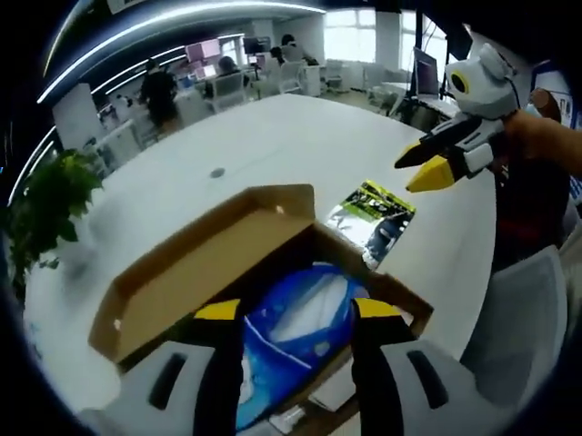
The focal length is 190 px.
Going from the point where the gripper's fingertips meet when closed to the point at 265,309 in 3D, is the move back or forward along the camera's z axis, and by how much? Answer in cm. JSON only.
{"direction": "forward", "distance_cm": 4.8}

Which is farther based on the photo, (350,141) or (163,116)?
(163,116)

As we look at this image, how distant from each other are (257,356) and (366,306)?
128mm

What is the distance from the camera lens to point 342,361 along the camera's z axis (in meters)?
0.17

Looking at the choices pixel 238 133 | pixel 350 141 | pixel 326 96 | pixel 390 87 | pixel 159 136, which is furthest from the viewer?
pixel 326 96

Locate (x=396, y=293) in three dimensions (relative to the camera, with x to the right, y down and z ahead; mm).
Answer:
(91, 72, 153)

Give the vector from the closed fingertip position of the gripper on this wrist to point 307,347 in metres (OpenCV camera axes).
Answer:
(0.011, 0.073, 0.026)

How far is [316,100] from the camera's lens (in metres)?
0.85

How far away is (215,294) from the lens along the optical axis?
0.15 m

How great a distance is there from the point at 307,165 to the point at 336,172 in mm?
67

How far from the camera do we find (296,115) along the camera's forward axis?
0.68 meters

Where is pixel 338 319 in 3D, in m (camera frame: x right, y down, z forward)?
(0.038, 0.096, 0.159)

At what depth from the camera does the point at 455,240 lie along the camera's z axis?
10.48 inches

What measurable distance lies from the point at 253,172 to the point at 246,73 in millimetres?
3572

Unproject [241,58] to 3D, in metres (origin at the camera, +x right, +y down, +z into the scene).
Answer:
(-1.065, -2.961, 2.575)

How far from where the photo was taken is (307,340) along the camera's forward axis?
0.502 feet

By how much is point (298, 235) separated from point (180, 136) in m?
0.80

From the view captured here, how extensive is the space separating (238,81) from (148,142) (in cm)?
159.5

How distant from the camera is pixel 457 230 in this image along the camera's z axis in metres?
0.28

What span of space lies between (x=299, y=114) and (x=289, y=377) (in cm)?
78.4

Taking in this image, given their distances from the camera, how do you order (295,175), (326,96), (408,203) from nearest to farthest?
1. (408,203)
2. (295,175)
3. (326,96)

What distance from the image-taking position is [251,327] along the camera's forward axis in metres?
0.16

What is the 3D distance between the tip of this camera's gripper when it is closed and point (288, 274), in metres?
0.08

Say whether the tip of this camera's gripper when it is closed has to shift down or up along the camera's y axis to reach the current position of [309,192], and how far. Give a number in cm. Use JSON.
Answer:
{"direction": "up", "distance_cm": 7.7}

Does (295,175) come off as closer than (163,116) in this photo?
Yes

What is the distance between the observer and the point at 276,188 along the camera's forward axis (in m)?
0.25

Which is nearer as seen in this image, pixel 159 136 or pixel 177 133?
pixel 177 133
